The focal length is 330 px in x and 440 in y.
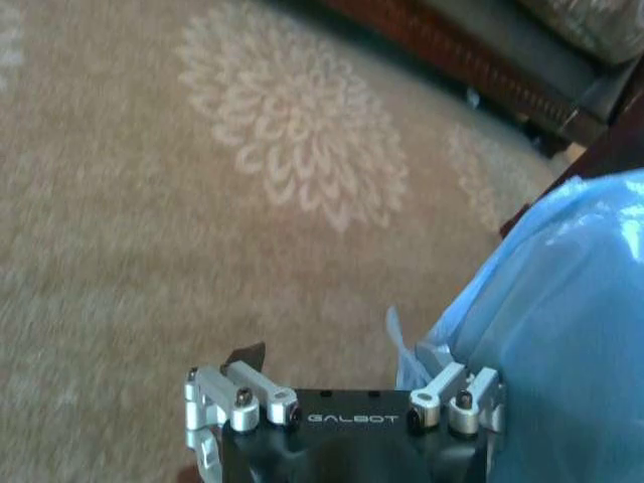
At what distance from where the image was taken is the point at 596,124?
45.59 inches

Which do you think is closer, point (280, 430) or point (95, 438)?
point (280, 430)

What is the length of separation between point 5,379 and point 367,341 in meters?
0.33

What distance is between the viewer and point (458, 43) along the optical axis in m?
0.80

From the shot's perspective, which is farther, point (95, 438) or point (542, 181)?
point (542, 181)

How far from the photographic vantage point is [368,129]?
0.67m

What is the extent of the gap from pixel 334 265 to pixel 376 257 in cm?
8.2

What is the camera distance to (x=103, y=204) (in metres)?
0.33

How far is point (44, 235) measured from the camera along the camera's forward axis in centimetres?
28.9

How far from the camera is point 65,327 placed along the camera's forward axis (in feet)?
0.87

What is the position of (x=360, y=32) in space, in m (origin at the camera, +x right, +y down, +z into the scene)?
(0.094, -0.442, 0.906)

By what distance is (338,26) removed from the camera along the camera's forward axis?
0.85 metres

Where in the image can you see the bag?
[562, 301]

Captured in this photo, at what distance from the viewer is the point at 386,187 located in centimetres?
60.2

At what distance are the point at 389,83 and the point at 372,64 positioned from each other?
0.06 metres

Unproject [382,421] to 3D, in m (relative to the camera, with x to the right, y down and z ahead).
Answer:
(0.021, 0.051, 0.125)

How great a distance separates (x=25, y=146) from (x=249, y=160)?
234mm

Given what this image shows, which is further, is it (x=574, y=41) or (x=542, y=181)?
(x=542, y=181)
